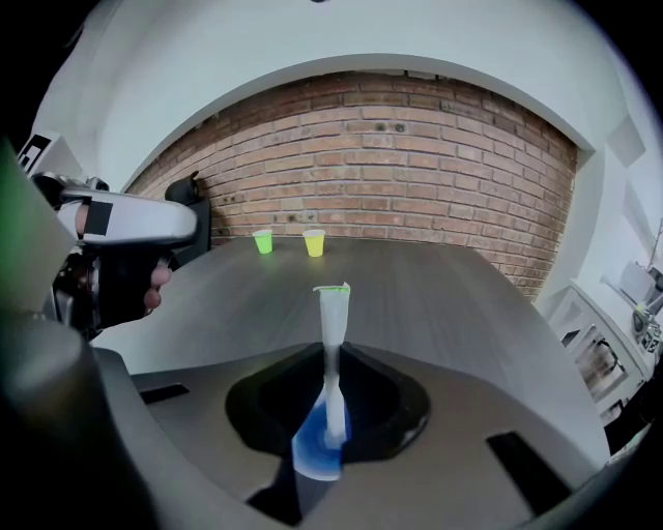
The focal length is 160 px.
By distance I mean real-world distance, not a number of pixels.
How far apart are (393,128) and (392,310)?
23.56 inches

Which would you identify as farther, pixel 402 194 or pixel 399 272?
pixel 402 194

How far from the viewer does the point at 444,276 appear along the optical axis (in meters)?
0.37

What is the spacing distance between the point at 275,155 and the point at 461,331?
826mm

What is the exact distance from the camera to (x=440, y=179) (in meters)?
0.47

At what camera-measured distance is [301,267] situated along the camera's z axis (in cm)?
45.4

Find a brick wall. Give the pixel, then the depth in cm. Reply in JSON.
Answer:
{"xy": [414, 155], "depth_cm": 45.6}

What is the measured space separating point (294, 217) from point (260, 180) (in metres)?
0.24

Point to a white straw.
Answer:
(335, 321)

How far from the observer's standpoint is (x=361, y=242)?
0.60m

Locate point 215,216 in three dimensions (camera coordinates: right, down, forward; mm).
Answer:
(-676, -290, 777)

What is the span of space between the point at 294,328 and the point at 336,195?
0.52m

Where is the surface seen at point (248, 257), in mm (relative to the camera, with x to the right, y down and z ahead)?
(-307, -34, 538)

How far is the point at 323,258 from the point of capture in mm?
501

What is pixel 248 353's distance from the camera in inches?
8.45

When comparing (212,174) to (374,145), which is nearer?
(374,145)

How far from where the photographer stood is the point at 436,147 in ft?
1.38

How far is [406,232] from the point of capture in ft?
1.95

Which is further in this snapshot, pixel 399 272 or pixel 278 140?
pixel 278 140
